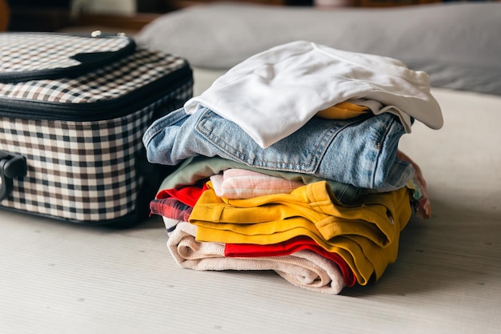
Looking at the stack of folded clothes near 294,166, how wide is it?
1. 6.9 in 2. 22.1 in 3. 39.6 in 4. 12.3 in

4

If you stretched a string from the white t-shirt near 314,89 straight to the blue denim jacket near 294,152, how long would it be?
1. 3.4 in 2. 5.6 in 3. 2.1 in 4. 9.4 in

1

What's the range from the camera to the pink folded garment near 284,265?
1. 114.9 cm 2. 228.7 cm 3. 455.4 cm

1

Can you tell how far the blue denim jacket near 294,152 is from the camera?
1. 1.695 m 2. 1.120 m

2

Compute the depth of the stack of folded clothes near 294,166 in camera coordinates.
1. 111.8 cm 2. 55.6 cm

1

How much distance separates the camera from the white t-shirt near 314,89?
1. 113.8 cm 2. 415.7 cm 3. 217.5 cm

1

